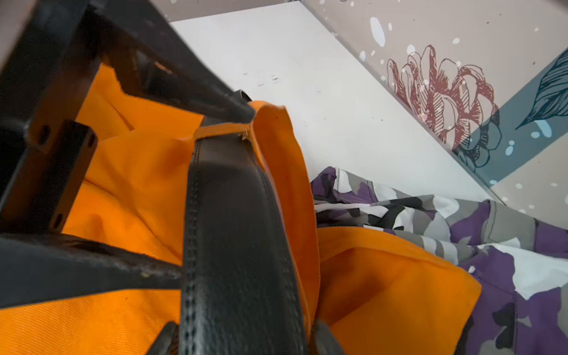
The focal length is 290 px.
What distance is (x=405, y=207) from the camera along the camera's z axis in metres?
0.384

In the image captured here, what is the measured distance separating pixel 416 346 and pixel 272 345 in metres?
0.275

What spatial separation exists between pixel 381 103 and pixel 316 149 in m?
0.203

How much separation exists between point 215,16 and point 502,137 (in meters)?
0.616

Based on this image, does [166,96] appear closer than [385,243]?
Yes

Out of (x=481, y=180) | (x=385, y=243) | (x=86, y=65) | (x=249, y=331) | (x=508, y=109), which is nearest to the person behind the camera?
(x=249, y=331)

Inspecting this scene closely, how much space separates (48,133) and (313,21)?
740mm

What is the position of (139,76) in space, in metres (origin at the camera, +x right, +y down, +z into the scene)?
(-0.073, -0.048, 0.135)

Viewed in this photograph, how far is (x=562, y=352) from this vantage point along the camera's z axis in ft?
1.067

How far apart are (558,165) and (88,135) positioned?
63.7 centimetres

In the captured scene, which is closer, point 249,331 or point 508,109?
point 249,331

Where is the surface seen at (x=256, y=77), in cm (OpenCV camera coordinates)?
(-5.9, -18.8, 57.3)

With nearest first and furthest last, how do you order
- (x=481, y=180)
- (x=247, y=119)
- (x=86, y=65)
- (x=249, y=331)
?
(x=249, y=331), (x=86, y=65), (x=247, y=119), (x=481, y=180)

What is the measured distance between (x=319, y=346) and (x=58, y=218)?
12.5 centimetres

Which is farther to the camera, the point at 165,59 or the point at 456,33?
the point at 456,33

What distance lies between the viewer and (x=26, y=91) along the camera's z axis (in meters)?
0.086

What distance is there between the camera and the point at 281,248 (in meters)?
0.096

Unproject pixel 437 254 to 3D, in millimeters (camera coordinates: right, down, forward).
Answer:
(181, 86, 376)

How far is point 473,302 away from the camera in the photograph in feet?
1.086

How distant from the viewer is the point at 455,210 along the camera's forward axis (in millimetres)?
437

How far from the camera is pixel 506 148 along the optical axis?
55.0 centimetres

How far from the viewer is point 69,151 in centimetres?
12.3

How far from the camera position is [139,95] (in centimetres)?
14.8
